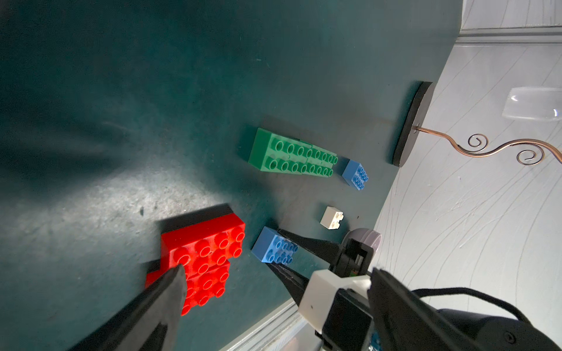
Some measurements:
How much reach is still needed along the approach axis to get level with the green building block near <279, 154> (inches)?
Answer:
About 3.9 in along the axis.
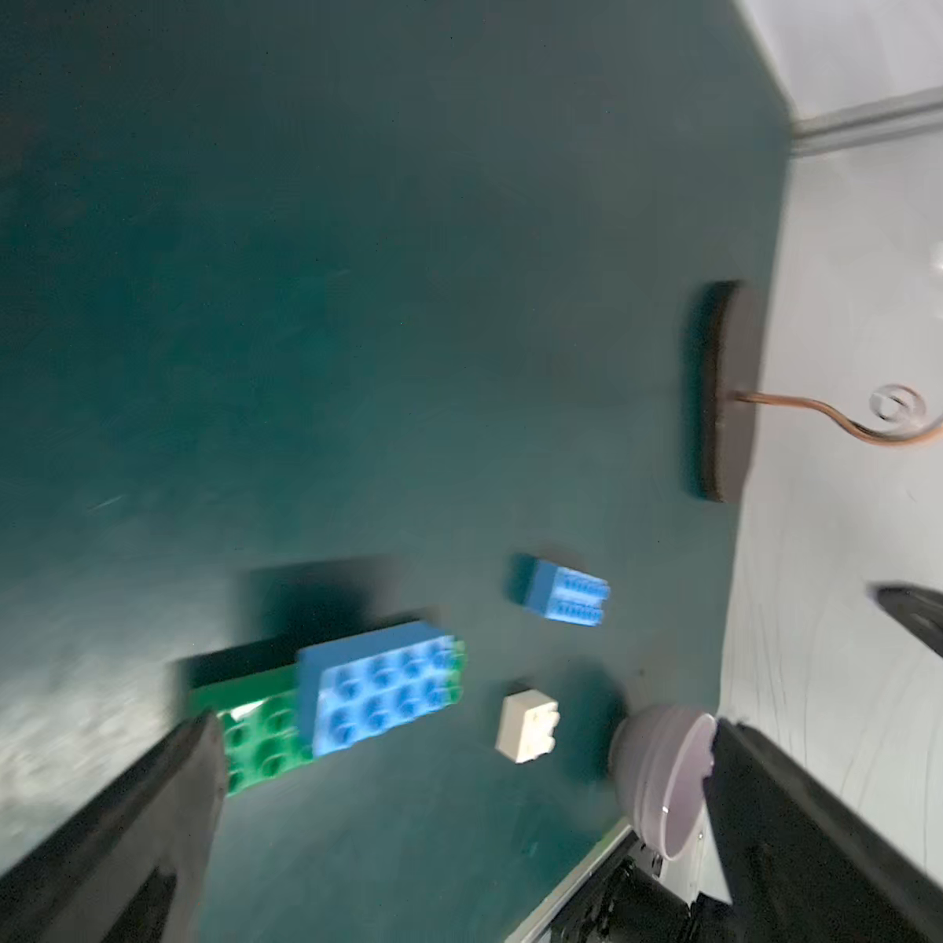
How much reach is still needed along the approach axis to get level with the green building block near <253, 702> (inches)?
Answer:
About 2.7 in along the axis.
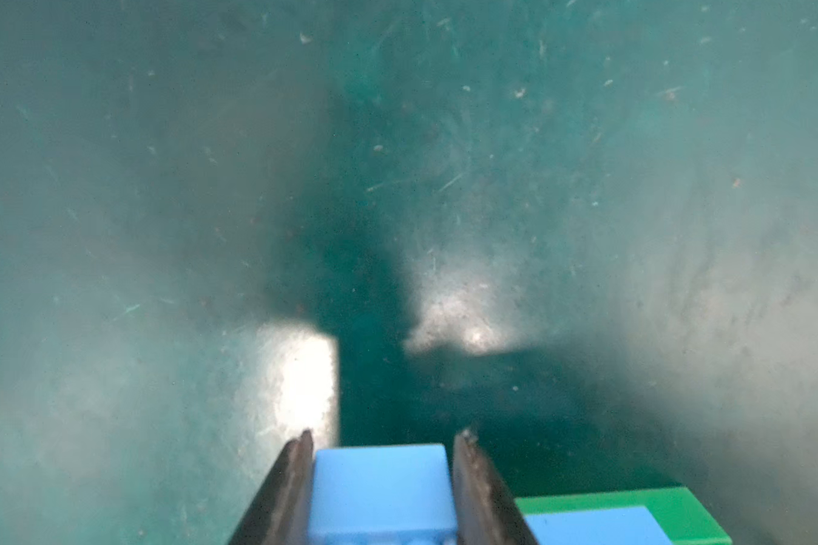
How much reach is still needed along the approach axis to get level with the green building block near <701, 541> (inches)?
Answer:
About 0.3 in along the axis.
